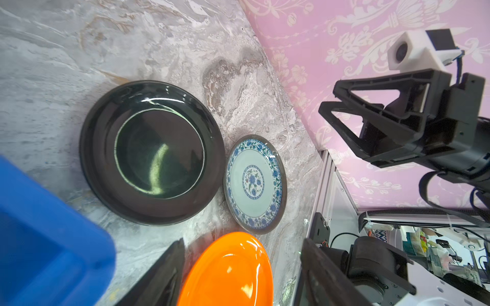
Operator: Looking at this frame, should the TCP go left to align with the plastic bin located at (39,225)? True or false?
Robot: True
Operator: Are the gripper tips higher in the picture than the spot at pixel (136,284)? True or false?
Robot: True
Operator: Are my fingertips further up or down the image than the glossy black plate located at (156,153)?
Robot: Down
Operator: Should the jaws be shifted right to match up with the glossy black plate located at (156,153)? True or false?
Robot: False
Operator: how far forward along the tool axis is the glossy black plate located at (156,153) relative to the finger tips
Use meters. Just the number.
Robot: 0.111
